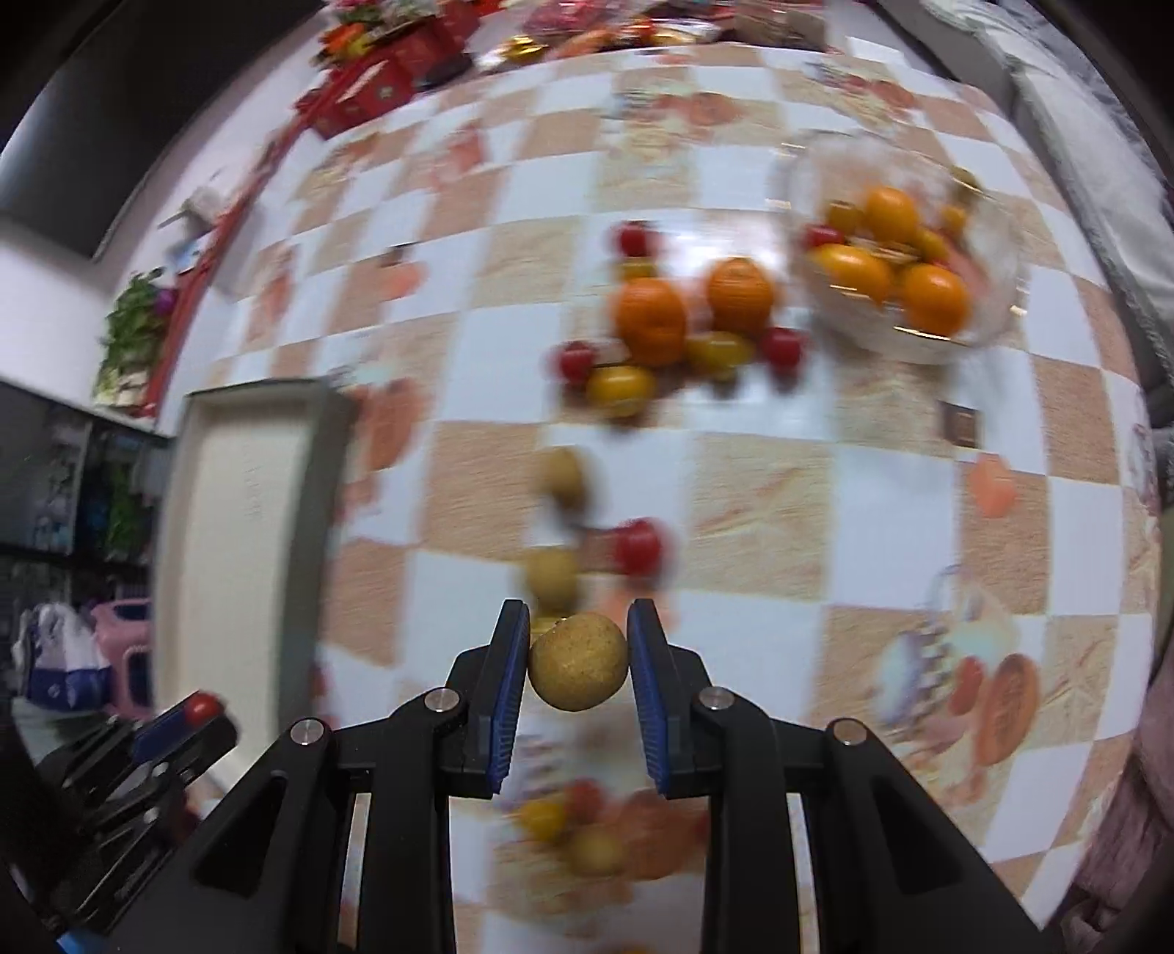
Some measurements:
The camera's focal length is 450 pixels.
The span of the red cherry tomato at (637, 538) from edge to edge is 0.7 inches.
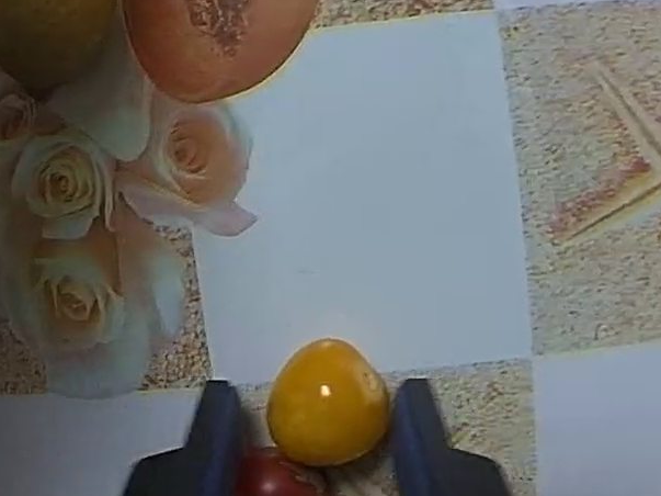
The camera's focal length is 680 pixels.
The span of the yellow tomato at (326, 403) from edge to edge is 0.9 inches.
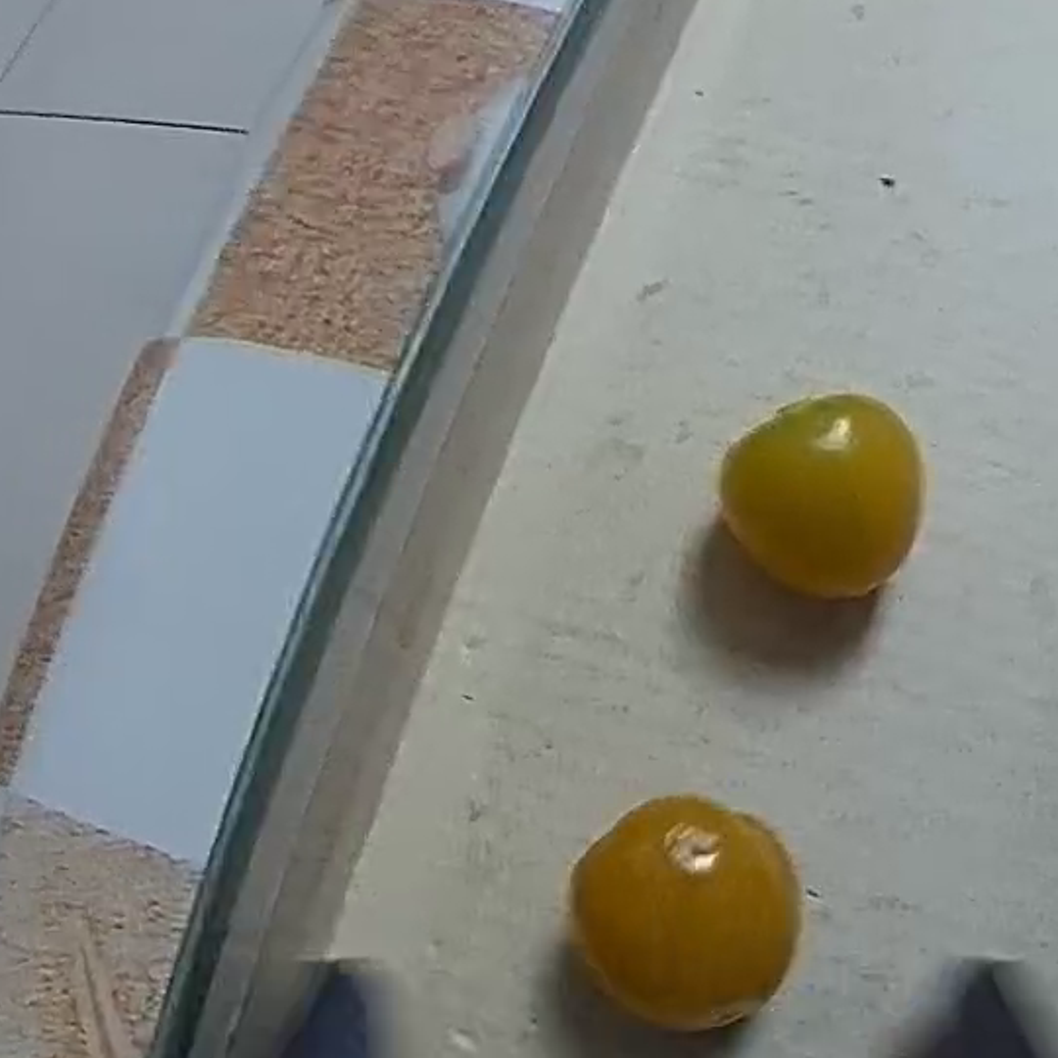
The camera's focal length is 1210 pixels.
The span of the yellow cherry tomato at (686, 894) from edge to edge is 0.9 inches.
